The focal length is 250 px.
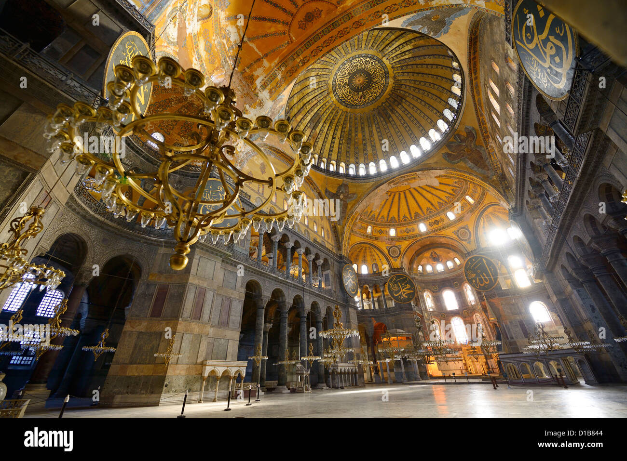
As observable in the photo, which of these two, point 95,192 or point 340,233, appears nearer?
point 95,192

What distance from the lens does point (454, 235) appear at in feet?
68.3

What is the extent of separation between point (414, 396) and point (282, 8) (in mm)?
13600

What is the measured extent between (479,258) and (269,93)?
1598 centimetres

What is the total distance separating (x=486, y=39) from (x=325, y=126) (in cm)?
1080

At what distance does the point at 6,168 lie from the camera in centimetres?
442

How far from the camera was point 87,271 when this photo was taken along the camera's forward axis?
7.93 meters

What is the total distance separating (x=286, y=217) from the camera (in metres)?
4.36

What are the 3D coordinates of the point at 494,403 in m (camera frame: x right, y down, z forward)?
(3.00, 2.87, 4.20)

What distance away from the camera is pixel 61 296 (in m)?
13.1

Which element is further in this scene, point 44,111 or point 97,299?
point 97,299

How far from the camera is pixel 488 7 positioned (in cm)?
695

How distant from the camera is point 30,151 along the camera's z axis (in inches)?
183

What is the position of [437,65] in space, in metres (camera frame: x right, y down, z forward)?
(7.32, -9.79, 15.00)

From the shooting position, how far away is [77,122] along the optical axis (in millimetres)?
3102

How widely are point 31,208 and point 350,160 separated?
61.5ft

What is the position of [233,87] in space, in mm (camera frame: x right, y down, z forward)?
(-3125, -5589, 9922)

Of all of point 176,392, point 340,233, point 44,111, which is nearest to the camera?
point 44,111

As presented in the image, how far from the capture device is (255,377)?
9844 millimetres

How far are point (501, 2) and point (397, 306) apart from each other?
727 inches

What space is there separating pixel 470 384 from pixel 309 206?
13.1 metres
